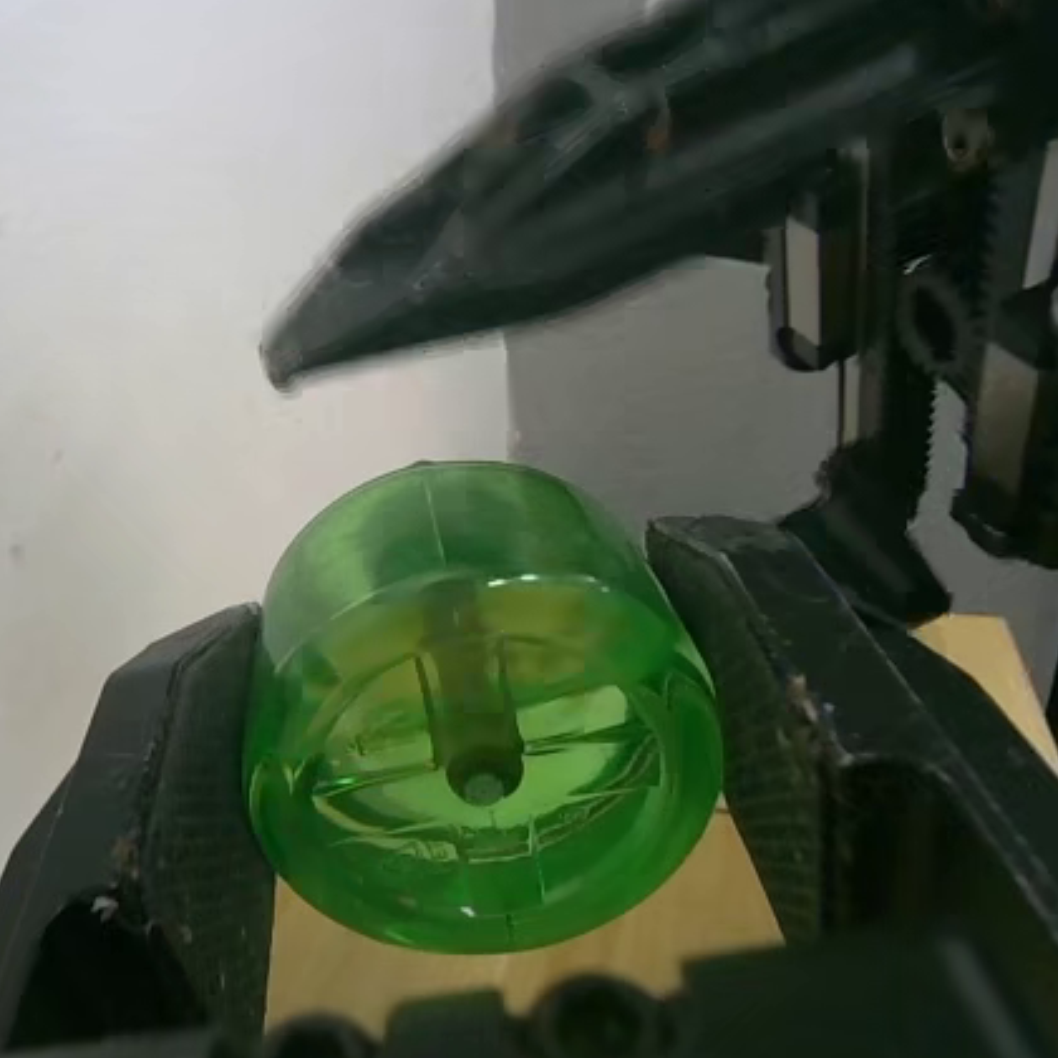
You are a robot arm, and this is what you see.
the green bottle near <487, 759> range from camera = 87 mm
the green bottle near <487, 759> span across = 40 mm
